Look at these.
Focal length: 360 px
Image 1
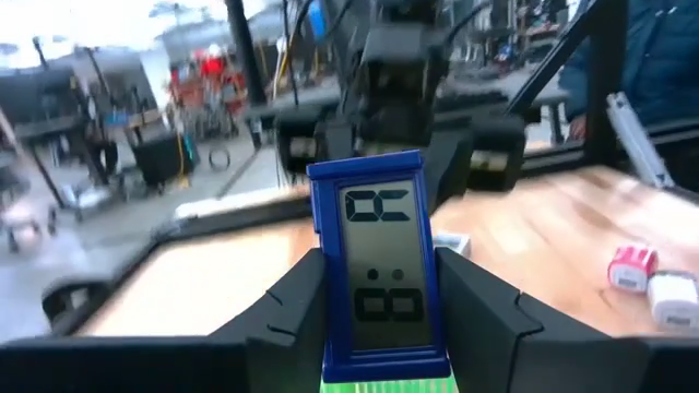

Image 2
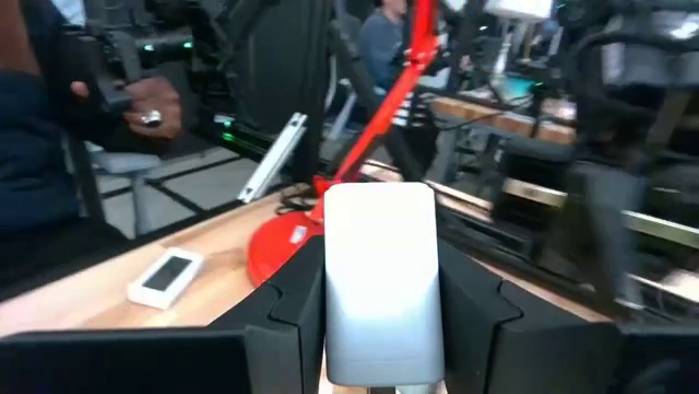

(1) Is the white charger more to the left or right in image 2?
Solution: left
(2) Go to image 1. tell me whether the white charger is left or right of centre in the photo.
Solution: right
